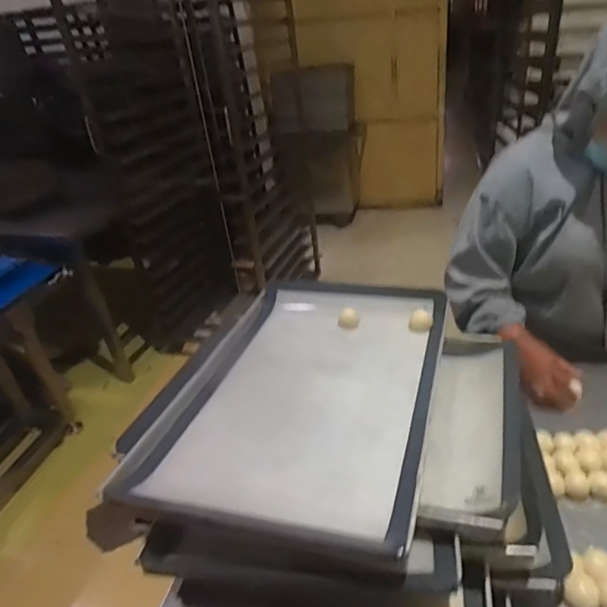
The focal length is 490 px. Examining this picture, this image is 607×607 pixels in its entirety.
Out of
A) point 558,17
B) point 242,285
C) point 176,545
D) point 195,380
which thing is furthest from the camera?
point 242,285

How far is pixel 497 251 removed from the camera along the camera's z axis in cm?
100.3

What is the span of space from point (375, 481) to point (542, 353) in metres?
0.49

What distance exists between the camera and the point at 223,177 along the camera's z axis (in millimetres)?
2777

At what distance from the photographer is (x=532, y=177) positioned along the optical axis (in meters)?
0.92

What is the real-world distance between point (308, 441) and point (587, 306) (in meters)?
0.67

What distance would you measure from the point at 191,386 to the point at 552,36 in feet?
4.97

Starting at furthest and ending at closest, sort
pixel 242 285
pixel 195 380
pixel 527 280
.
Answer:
pixel 242 285, pixel 527 280, pixel 195 380

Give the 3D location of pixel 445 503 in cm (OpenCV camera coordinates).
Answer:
(18.1, 25.3, 59.1)

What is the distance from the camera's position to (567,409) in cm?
86.8

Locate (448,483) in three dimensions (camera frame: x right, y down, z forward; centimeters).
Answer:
(19.2, 23.7, 61.6)

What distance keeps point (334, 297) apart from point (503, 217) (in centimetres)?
38.4

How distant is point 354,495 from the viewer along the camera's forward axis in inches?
25.29

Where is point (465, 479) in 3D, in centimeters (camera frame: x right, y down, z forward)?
(21.9, 23.6, 62.4)

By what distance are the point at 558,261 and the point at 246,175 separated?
1446mm

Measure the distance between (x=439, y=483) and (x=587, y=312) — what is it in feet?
1.94

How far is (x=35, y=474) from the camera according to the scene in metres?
1.98

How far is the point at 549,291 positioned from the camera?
99.3 centimetres

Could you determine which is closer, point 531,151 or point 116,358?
point 531,151

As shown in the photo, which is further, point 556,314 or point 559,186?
point 556,314

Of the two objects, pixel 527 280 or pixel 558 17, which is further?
pixel 558 17

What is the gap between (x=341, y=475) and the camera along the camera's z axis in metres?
0.67

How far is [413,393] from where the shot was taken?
74.0 centimetres
